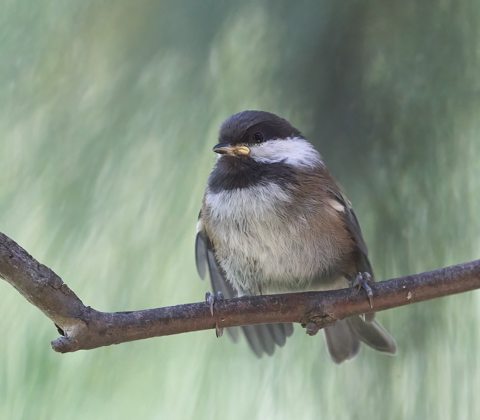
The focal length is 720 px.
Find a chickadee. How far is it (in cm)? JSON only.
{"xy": [281, 230], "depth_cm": 23.7}
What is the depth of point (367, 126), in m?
0.211
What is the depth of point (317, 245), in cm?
24.3
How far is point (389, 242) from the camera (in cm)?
21.6
